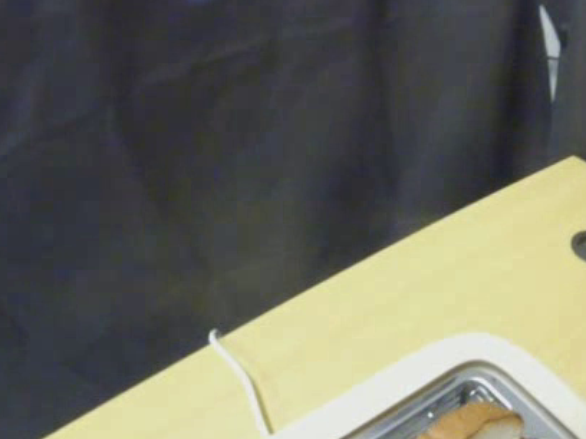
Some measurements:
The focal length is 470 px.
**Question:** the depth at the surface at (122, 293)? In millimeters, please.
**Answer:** Approximately 633 mm.

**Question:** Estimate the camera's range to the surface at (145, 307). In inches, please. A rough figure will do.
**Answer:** 26 in or so.

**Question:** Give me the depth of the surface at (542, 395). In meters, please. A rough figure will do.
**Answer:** Somewhere near 0.16 m.

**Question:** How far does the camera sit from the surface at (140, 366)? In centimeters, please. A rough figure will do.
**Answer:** Roughly 70 cm from the viewpoint.

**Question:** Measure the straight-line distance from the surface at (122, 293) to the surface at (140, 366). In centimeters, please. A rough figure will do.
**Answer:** roughly 16 cm

